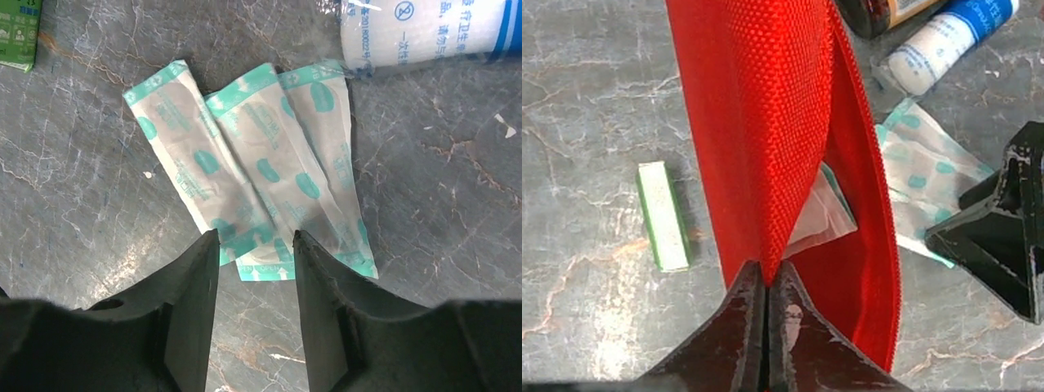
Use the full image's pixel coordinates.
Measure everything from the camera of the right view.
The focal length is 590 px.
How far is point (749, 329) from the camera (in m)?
0.098
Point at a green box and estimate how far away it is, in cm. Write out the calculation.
Position in the image: (662, 215)
Edges: (648, 163), (676, 271)
Size in the image = √((676 - 648)² + (271 - 163)²) = 112 px
Physical size ≈ 5.8 cm
Distance from the camera = focal length × physical size / size in the image = 590 × 5.8 / 112 = 30.6 cm
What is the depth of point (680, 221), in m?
0.314
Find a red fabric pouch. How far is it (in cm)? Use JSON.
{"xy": [761, 63], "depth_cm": 10.5}
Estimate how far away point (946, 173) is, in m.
0.357
